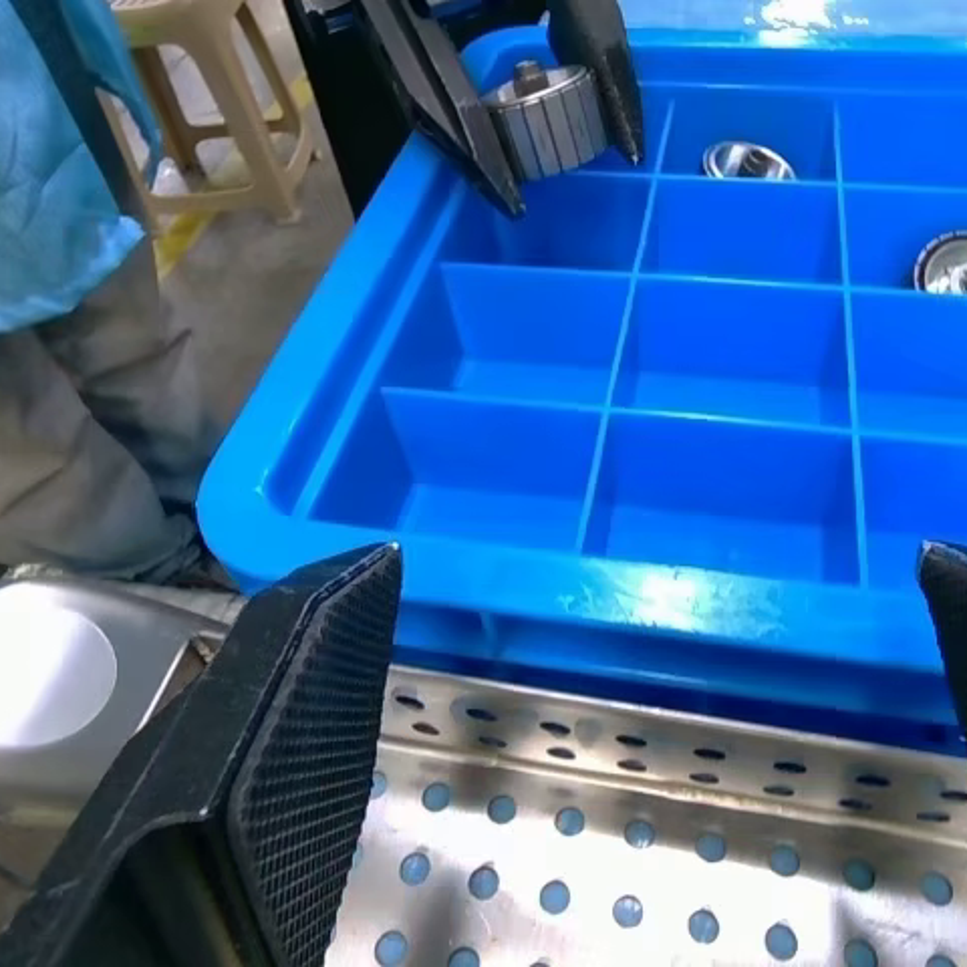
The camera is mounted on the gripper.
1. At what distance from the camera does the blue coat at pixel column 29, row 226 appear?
I'd say 61.4 cm.
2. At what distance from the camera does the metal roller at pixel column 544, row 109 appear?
I'd say 19.9 cm.
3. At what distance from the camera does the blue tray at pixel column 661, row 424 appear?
I'd say 17.8 cm.
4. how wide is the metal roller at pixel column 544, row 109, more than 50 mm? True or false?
false
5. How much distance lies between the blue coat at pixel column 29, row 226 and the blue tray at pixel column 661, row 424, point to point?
Straight line: 64.9 cm.
